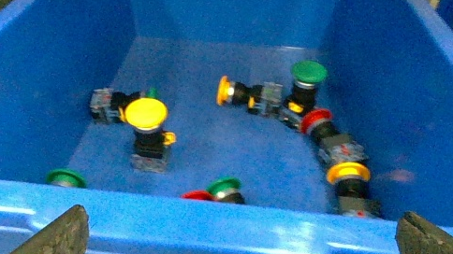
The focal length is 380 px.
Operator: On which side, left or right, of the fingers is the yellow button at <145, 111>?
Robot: Left.
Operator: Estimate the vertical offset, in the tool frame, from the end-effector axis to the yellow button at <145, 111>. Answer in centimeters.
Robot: Down 8.8cm.
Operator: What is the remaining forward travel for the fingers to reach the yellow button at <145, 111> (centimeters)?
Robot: 24.7cm.
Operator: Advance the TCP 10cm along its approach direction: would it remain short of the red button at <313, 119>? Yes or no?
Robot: Yes.
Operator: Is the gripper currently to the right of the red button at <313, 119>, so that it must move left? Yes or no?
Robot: No.
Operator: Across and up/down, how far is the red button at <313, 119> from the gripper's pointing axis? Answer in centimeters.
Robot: Right 11.3cm, down 12.0cm.
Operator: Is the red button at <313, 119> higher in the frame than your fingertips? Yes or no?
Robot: Yes.
